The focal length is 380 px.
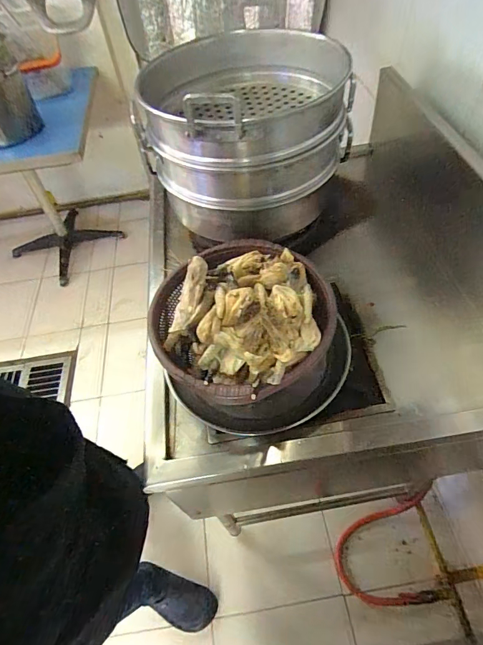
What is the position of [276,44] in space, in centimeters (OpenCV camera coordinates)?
(8.3, -66.4, 89.9)

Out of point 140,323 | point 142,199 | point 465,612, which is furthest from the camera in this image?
point 142,199

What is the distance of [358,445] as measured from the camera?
616 mm

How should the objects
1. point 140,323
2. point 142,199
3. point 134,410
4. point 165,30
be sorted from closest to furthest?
point 134,410 < point 140,323 < point 165,30 < point 142,199

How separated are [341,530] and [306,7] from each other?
8.237 ft

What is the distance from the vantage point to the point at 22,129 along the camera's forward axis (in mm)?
1576

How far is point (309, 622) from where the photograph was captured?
43.07 inches

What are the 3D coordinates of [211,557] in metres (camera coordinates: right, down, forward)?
(-0.101, 0.780, 1.249)

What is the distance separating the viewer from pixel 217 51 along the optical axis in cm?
90.6

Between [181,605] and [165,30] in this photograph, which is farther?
[165,30]

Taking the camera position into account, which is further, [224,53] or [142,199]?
[142,199]

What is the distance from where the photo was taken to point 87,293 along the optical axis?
7.032 ft

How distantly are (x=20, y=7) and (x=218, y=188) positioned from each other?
1991mm

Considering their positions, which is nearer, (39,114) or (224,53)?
(224,53)

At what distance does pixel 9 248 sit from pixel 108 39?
1.381 meters

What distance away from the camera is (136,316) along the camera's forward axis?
1.924m

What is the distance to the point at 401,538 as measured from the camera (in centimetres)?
118.7

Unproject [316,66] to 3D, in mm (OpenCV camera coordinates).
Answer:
(169, -579, 851)

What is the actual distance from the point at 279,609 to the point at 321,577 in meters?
0.156

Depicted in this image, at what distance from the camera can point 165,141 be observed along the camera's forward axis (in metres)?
0.740

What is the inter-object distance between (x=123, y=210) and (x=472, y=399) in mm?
2493

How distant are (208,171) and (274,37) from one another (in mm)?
452

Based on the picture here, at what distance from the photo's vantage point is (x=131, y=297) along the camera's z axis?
2016mm
